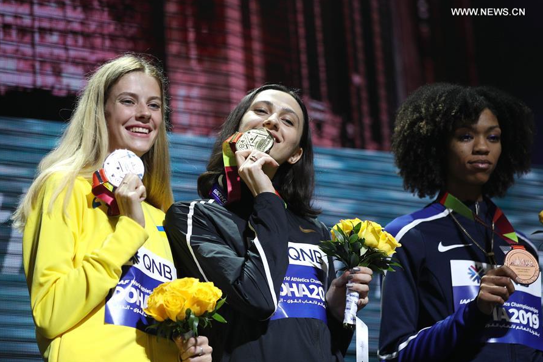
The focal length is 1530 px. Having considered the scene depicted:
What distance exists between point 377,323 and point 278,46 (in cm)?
178

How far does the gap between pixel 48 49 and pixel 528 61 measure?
3.83 metres

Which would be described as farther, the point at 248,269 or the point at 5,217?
the point at 5,217

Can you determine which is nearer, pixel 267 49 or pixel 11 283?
pixel 11 283

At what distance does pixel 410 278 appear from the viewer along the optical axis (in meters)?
7.34

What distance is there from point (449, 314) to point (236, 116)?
139 centimetres

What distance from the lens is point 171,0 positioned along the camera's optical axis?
8.92 metres

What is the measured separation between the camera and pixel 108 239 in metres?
5.68

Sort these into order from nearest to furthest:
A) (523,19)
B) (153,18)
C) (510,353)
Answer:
1. (510,353)
2. (153,18)
3. (523,19)

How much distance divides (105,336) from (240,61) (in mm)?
3677

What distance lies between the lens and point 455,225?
25.5 ft

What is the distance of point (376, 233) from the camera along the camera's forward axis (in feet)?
21.0

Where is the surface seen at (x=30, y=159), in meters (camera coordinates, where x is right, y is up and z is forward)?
(-1.23, 0.11, 7.83)

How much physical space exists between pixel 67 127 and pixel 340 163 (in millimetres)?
2716

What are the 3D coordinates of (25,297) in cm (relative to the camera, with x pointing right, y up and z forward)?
(-120, -57, 747)

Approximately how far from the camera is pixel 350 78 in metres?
9.65

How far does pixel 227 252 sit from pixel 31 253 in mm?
758

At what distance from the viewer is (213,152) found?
23.6 feet

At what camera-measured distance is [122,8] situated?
8.62 m

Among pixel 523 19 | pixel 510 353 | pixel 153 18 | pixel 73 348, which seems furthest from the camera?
pixel 523 19

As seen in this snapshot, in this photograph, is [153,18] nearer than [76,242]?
No

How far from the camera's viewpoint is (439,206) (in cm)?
791

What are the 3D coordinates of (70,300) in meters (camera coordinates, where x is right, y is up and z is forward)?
(-0.71, -0.42, 5.42)
